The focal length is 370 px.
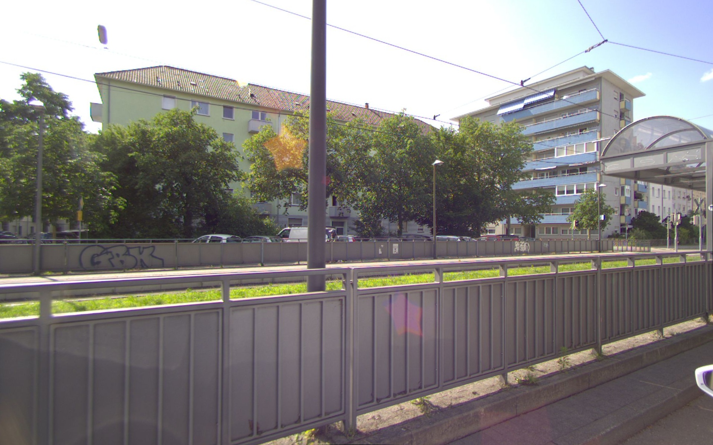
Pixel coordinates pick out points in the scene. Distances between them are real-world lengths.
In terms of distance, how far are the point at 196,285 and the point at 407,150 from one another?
79.6ft

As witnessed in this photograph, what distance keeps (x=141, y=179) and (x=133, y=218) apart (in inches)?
167

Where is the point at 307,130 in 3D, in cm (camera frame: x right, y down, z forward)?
(-31, -54, 218)

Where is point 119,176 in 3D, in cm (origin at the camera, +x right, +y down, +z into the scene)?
(-1421, -278, 2168)

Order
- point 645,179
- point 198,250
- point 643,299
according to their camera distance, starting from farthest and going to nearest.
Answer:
point 198,250 > point 645,179 > point 643,299

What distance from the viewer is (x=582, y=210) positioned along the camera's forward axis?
39.6 metres

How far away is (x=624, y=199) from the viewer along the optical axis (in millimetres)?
53969

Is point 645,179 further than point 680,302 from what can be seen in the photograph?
Yes

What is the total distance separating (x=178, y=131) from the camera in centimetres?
2157

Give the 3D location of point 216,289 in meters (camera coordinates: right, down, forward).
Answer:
(-3.44, 1.50, 8.83)

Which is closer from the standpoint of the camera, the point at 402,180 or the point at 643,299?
the point at 643,299

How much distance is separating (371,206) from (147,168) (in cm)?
1699

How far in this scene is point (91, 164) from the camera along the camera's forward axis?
18.0m

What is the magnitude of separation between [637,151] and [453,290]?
4.71 metres

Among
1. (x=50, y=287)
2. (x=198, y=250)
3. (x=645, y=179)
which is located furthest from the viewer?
(x=198, y=250)

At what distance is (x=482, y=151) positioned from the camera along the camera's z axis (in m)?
36.9

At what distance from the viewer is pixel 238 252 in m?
13.0

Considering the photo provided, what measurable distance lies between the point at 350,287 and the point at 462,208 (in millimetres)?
24461

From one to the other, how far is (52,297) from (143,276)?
1.84m

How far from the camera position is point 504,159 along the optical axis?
34522 millimetres

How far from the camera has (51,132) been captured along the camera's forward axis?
54.0 ft

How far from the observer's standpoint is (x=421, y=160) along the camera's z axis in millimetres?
32527

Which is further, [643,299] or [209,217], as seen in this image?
[209,217]
